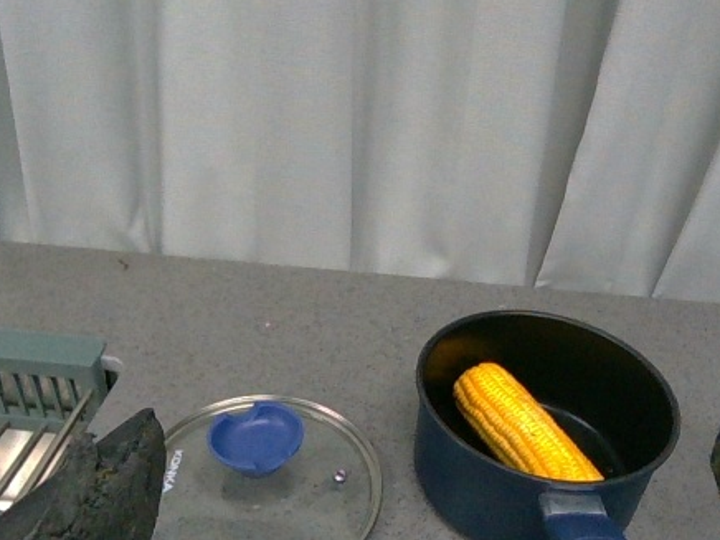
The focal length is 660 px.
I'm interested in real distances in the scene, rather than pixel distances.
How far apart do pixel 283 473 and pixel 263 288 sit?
25.3cm

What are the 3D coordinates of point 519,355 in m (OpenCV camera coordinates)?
(0.125, 0.068, 0.513)

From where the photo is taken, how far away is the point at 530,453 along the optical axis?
1.353 feet

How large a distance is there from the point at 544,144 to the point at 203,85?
1.059 feet

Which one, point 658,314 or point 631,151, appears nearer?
point 631,151

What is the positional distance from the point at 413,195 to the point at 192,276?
24.3 centimetres

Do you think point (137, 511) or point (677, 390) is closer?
point (137, 511)

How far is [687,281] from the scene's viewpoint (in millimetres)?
686

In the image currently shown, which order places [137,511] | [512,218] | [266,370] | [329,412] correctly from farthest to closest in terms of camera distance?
[512,218], [266,370], [329,412], [137,511]

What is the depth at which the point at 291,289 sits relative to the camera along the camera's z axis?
67.5cm

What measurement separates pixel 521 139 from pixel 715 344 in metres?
0.278

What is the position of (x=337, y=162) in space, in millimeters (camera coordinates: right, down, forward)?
(-21, -104, 651)

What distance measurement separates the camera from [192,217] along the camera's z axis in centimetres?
70.2

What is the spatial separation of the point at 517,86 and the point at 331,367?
29.8 cm

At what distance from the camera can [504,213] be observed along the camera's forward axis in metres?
0.661

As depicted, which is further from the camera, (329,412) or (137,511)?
(329,412)

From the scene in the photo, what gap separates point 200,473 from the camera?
18.02 inches

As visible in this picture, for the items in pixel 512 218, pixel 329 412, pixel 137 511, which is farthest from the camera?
pixel 512 218

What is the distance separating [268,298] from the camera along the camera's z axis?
66.1cm

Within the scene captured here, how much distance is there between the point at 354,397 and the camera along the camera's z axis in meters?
0.538

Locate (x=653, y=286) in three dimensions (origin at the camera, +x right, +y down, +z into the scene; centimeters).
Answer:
(31.5, 1.8, 70.1)

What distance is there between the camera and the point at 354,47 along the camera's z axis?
60.0 cm

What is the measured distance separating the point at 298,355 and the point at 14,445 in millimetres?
259
